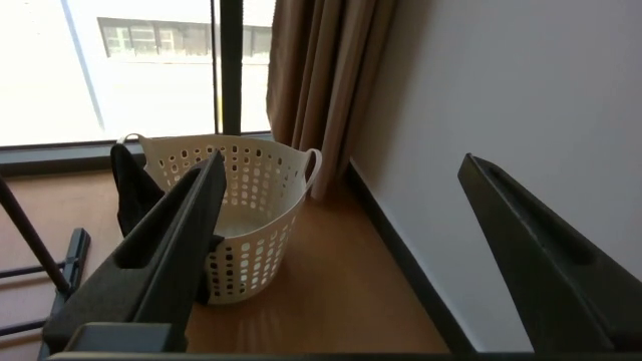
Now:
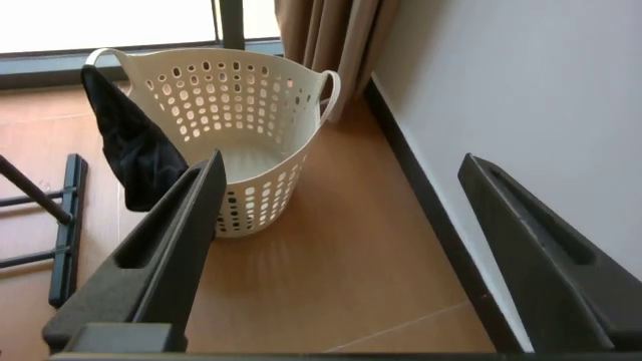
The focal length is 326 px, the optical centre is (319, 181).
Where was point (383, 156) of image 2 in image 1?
[366, 230]
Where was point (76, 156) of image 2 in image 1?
[82, 230]
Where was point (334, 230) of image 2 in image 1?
[322, 297]
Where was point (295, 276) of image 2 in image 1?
[284, 342]
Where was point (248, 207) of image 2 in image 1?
[242, 265]
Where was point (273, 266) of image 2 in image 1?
[262, 333]
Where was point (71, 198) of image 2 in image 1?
[72, 268]
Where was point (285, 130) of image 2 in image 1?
[275, 204]
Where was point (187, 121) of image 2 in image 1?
hidden
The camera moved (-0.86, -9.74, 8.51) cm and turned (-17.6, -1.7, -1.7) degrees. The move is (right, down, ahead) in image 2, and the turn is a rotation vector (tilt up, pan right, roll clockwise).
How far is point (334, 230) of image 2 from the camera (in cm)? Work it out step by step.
Match in image 1: (322, 297)
Lens distortion: small
Corrected for the turn = (322, 297) rotated by (17.6, 1.7, 1.7) degrees = (329, 193)
Parallax in y = 193 - 230 = -37 px
Pixels from centre = 193 - 181 = 12 px
Depth = (focal length * move down - pixels from centre * move ahead) / parallax = (326 * (-9.74) - 12 * 8.51) / (-37) = (-3175.24 - 102.12) / (-37) = -3277.36 / (-37) = 88.6 cm
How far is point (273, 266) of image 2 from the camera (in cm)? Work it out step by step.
Match in image 1: (262, 333)
Lens distortion: small
Corrected for the turn = (262, 333) rotated by (17.6, 1.7, 1.7) degrees = (274, 222)
Parallax in y = 222 - 266 = -44 px
Pixels from centre = 222 - 181 = 41 px
Depth = (focal length * move down - pixels from centre * move ahead) / parallax = (326 * (-9.74) - 41 * 8.51) / (-44) = (-3175.24 - 348.91) / (-44) = -3524.15 / (-44) = 80.1 cm
